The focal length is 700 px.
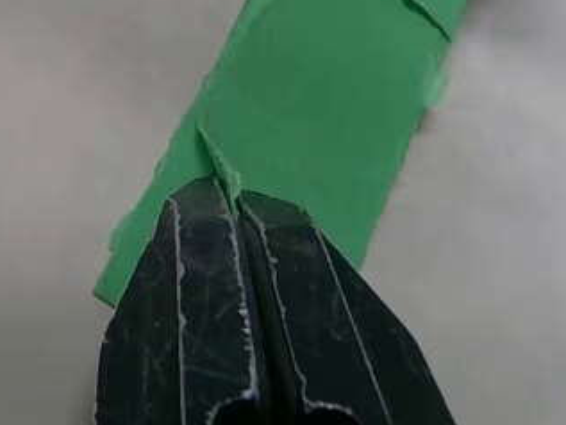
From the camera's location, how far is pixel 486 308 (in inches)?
5.28

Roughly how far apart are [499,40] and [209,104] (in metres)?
0.08

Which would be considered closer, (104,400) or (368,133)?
(104,400)

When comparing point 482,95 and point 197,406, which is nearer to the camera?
point 197,406

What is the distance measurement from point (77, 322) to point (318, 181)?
46mm

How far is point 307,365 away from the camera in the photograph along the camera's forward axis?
65 millimetres

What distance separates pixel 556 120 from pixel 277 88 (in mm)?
76

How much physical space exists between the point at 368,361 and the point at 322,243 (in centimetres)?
1.7

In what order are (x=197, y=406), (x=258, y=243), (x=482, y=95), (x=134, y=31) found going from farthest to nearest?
(x=482, y=95), (x=134, y=31), (x=258, y=243), (x=197, y=406)

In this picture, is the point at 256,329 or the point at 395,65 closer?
the point at 256,329

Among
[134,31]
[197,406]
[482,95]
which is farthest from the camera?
[482,95]

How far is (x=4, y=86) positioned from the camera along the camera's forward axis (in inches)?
3.70

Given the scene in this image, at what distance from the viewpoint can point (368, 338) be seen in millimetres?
70

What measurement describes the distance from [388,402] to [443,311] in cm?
6.8

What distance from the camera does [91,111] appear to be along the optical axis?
0.333ft

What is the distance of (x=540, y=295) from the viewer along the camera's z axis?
0.464ft

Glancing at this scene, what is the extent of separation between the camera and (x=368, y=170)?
0.12 metres

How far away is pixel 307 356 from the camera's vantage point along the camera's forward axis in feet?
0.21

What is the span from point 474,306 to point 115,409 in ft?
0.28

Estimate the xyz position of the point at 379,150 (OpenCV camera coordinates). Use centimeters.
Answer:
(1.6, -1.1, 12.5)

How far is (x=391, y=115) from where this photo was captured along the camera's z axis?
0.13 meters

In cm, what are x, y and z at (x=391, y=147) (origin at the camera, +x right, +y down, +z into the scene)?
(1.9, -1.2, 12.6)

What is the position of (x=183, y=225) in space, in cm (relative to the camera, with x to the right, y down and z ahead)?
(-1.2, 0.2, 8.7)
